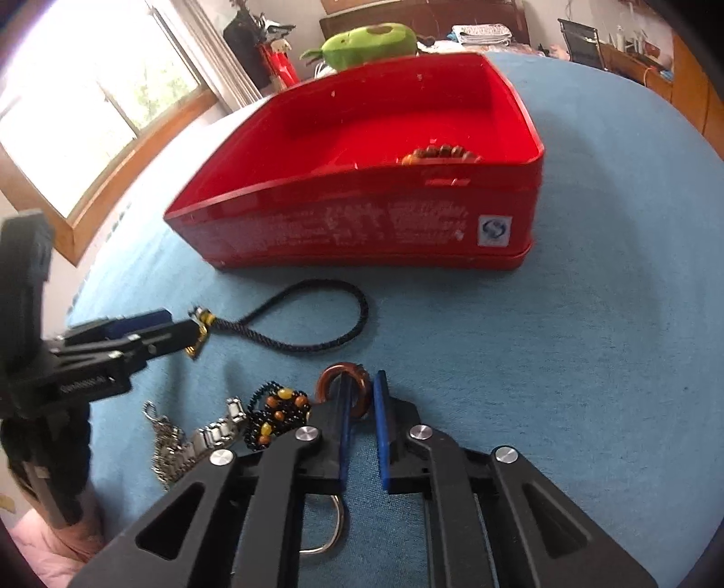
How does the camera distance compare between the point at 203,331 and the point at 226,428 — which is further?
the point at 203,331

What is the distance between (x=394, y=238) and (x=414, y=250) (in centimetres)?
1.3

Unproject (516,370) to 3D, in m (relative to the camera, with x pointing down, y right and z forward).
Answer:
(0.028, 0.071, 0.112)

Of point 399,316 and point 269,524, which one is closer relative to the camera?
point 269,524

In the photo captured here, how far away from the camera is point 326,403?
0.318ft

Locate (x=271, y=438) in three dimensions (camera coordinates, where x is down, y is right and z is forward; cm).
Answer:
(6.7, -4.6, 12.6)

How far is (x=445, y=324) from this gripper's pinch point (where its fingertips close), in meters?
0.050

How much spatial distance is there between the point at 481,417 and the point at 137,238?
556 millimetres

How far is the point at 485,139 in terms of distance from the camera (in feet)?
0.638

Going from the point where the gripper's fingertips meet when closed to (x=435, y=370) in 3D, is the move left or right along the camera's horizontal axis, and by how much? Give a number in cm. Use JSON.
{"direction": "right", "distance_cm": 3.3}

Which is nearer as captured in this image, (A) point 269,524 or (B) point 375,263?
(A) point 269,524

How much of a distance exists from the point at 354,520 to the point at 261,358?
0.347ft

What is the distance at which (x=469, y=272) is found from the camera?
0.143 meters

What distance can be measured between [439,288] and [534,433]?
88 mm

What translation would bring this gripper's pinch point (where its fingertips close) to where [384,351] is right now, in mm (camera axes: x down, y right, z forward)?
(-15, 10, 8)

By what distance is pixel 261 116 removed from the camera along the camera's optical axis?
0.248 metres

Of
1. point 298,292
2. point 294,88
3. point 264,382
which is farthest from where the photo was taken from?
point 294,88

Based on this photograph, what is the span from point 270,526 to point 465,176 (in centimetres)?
12.4

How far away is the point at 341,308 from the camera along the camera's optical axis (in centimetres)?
15.7

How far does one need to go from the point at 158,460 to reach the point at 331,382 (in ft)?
0.542

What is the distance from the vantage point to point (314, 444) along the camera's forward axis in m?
0.074

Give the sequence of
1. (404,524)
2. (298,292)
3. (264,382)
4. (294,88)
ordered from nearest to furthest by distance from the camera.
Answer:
(404,524)
(264,382)
(298,292)
(294,88)

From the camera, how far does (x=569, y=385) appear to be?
0.323 ft

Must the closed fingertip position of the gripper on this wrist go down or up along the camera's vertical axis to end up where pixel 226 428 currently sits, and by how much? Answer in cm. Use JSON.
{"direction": "down", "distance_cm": 3.5}

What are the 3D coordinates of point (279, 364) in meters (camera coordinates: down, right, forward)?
(0.032, -0.048, 0.153)

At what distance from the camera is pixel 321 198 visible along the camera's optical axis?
12.3 centimetres

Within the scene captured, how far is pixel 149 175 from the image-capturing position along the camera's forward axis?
110.5 centimetres
